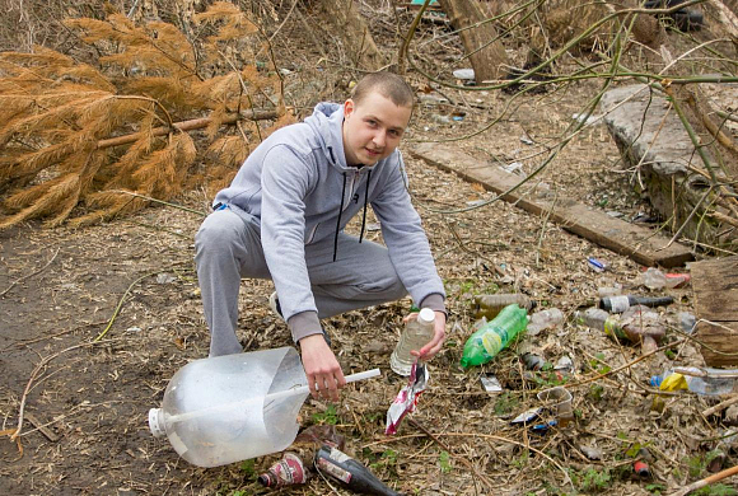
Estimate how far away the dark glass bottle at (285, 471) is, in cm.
238.1
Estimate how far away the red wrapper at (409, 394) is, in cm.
265.2
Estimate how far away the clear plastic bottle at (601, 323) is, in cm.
356.6
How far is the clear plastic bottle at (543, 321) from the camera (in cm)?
356.4
